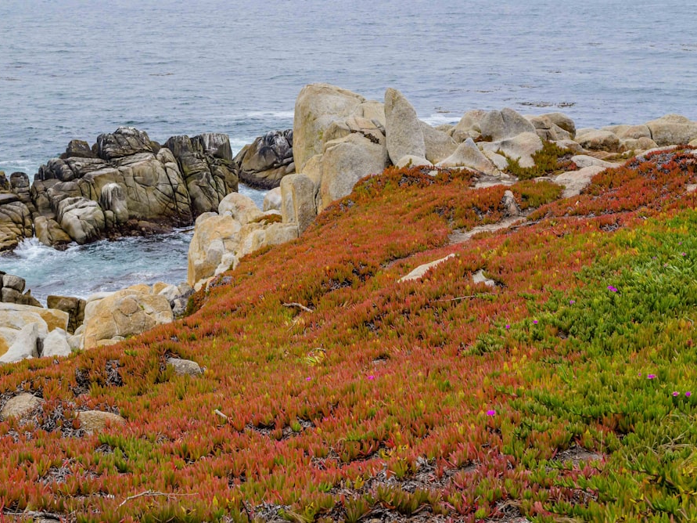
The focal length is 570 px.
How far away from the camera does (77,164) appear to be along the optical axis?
2042 inches

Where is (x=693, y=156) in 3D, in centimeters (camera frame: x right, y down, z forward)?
(1264, -385, 2095)

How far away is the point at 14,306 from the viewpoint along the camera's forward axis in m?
28.4

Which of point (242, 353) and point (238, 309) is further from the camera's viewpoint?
point (238, 309)

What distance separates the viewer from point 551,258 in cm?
1384

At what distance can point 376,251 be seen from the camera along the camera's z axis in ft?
62.8

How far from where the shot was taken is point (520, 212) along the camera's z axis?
22896 mm

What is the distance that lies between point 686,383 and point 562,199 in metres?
17.0

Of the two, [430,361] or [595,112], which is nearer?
[430,361]

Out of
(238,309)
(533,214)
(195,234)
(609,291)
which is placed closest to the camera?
(609,291)

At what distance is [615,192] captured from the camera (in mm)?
20175

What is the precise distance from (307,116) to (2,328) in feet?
73.9

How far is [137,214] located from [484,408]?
4693 centimetres

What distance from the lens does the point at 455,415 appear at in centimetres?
752

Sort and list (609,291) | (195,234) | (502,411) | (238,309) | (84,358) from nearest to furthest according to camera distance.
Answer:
(502,411), (609,291), (84,358), (238,309), (195,234)

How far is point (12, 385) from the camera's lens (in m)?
11.2

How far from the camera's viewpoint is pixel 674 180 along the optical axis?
63.4 ft

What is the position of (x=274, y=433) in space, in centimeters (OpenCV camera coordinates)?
(-109, 255, 843)

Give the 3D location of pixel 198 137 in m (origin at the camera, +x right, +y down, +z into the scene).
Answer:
(-15.49, -12.79, 58.35)

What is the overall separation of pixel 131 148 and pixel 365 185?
34048 millimetres

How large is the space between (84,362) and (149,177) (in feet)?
137

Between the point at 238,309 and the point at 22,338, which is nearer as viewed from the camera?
the point at 238,309

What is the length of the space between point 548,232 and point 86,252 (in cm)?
3917
